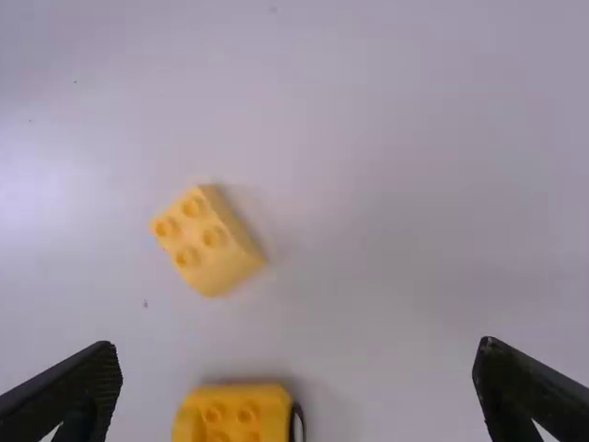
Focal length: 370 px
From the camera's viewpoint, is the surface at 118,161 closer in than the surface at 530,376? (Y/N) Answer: N
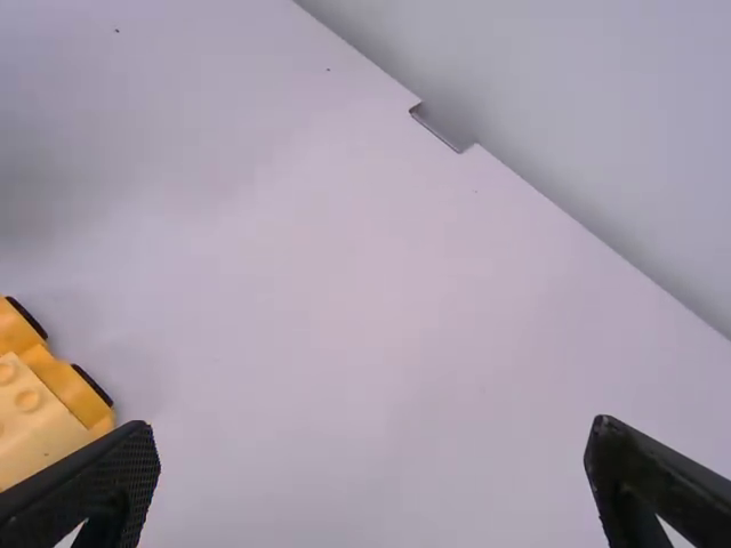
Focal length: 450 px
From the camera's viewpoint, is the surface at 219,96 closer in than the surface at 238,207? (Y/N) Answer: N
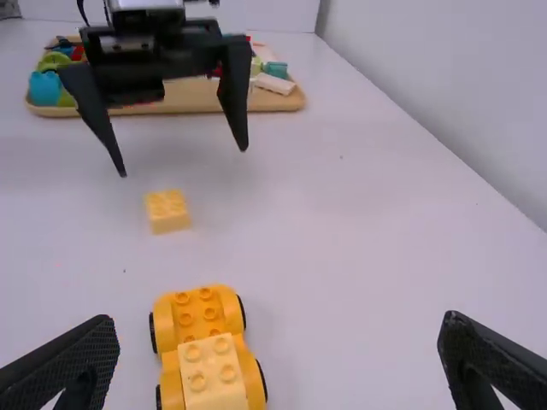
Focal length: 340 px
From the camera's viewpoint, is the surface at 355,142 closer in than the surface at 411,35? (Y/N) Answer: Y
